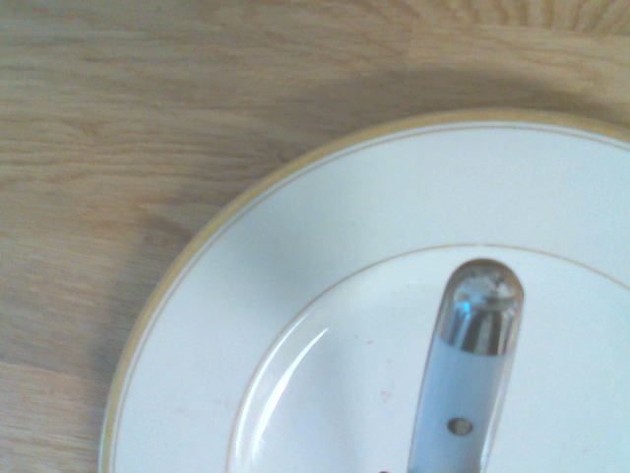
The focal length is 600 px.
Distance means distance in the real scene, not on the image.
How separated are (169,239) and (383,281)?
85mm

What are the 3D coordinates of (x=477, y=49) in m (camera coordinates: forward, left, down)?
(0.216, -0.058, -0.065)

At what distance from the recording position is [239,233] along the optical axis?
0.669 feet

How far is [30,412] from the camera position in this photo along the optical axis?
240mm

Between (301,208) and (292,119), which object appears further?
(292,119)

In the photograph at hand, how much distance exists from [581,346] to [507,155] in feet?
0.23

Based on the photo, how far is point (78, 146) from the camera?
0.780 ft

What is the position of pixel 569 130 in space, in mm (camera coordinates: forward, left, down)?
(187, -79, -31)

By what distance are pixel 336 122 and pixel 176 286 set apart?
8.3 cm

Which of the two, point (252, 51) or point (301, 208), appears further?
point (252, 51)

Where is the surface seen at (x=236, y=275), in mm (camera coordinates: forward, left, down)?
(205, 27, 15)

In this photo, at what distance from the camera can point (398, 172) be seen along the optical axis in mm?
197

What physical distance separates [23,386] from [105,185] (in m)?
0.09

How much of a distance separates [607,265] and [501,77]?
0.07m

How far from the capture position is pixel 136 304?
0.23 meters

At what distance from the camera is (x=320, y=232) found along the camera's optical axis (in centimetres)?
20.2

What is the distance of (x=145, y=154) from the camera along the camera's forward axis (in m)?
0.23

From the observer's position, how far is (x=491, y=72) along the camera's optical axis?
8.46 inches

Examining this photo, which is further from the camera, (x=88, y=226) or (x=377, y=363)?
(x=88, y=226)

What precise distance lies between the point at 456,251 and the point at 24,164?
17.2 centimetres

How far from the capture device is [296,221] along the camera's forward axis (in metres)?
0.20
